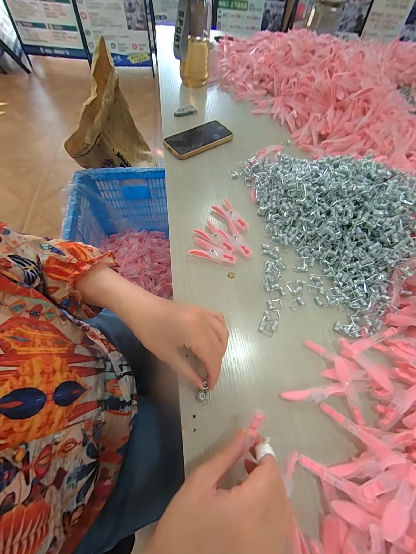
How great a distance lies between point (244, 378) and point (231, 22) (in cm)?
266.7

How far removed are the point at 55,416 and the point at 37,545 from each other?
9.2cm

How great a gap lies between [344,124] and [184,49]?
44.8 cm

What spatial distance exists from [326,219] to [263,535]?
390 millimetres

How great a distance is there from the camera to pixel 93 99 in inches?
35.17

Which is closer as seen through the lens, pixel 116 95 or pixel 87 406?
pixel 87 406

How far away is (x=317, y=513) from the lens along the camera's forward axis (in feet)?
0.709

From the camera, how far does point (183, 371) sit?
229 millimetres

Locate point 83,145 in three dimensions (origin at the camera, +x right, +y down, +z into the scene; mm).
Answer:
(-523, -551, 878)

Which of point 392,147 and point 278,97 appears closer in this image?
point 392,147

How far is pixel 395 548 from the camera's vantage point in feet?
0.620

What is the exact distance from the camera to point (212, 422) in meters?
0.246

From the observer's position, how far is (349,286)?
333mm

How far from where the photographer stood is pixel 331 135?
1.674ft

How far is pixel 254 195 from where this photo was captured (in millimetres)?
415

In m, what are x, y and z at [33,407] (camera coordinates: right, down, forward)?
(-0.156, 0.117, 0.184)

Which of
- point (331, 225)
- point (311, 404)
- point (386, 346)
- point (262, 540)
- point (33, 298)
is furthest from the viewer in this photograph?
point (331, 225)

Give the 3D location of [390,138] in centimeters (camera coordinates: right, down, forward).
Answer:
(41.7, -31.5, 48.0)

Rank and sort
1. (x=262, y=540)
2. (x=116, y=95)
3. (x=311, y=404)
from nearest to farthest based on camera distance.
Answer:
(x=262, y=540)
(x=311, y=404)
(x=116, y=95)

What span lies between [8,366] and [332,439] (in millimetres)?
353

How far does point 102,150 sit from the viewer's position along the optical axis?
3.504 feet

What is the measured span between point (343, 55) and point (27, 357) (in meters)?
0.898

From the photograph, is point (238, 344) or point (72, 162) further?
point (72, 162)
